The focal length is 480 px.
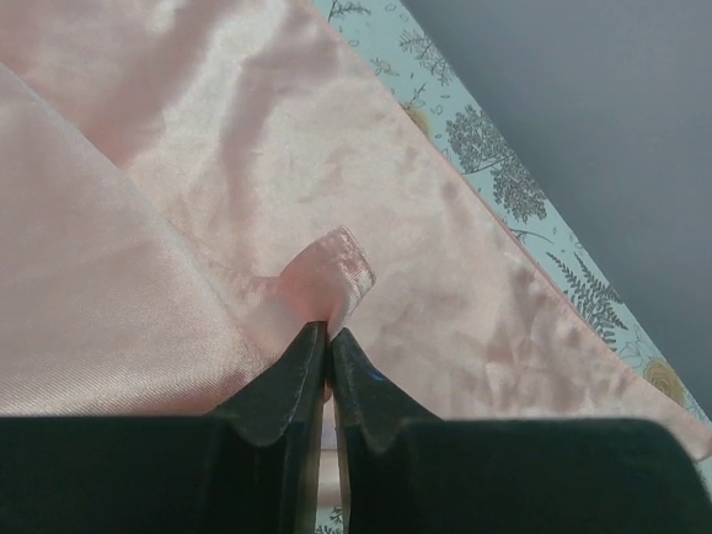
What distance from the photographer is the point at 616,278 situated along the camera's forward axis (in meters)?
0.36

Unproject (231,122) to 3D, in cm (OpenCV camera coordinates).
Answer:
(-5.9, -6.9, 22.9)

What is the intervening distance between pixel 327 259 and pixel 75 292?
0.09 m

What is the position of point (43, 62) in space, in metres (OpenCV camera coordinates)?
(-0.129, -0.085, 0.193)

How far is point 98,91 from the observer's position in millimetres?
201

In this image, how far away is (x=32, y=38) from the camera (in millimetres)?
195

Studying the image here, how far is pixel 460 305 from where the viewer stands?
10.11 inches

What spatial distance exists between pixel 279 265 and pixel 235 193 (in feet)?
0.12

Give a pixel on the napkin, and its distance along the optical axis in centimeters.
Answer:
(317, 127), 25.5 centimeters

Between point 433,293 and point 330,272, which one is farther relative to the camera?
point 433,293

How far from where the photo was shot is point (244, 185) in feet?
0.72

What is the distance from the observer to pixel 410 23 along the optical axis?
0.33 metres

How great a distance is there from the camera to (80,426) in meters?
0.03

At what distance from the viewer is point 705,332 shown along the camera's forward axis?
0.35 meters

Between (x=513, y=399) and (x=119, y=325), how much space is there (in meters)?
0.19

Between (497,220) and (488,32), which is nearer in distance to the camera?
(497,220)

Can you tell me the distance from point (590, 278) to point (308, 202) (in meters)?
0.21

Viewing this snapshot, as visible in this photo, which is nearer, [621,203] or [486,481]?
[486,481]
